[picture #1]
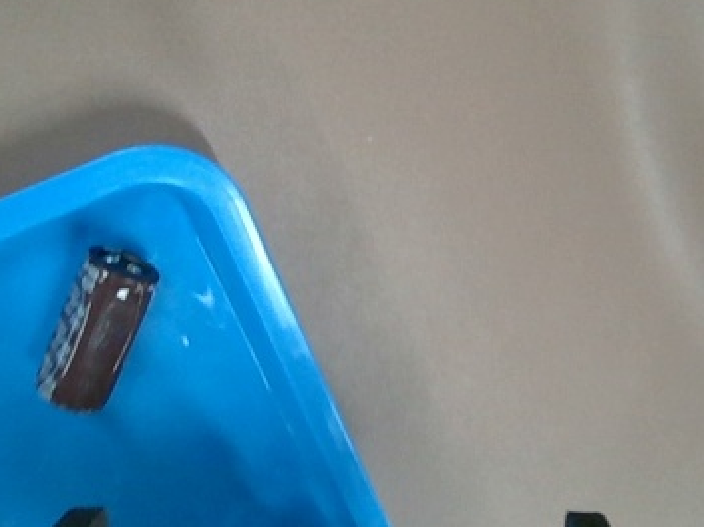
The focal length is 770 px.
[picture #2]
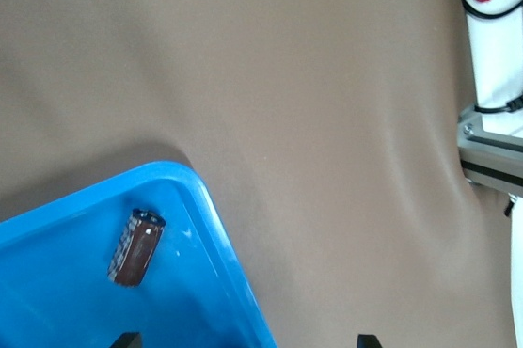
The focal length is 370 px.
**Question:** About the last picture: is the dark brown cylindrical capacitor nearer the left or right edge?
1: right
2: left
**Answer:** 2

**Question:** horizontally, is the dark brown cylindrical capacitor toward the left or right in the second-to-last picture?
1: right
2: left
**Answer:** 2

